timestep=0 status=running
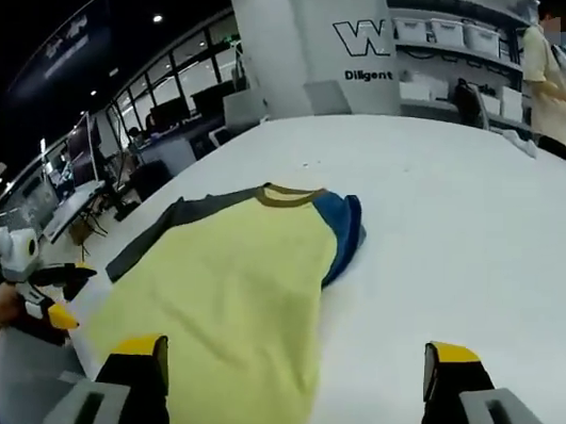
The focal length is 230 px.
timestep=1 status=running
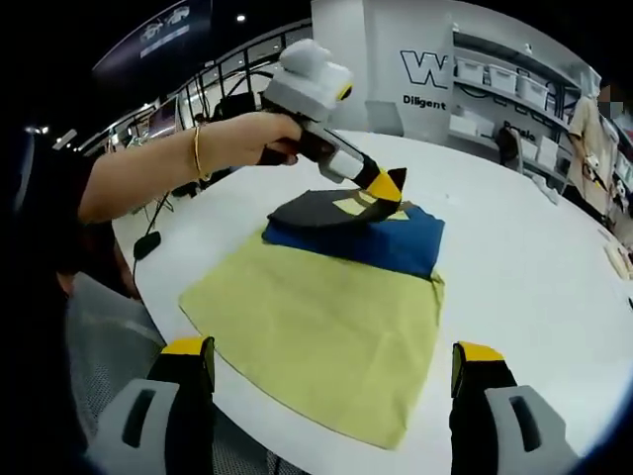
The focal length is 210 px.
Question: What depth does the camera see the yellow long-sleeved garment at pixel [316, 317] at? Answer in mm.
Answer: Approximately 259 mm

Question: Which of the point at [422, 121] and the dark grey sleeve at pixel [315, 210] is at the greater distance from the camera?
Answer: The point at [422, 121]

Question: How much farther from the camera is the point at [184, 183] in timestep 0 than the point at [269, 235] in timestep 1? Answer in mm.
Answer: 246 mm

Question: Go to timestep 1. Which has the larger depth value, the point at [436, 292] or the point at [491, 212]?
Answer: The point at [491, 212]

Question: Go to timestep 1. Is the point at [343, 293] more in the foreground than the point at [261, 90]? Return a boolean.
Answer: True

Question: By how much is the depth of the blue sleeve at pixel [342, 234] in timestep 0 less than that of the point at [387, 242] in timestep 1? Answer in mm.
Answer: 85 mm

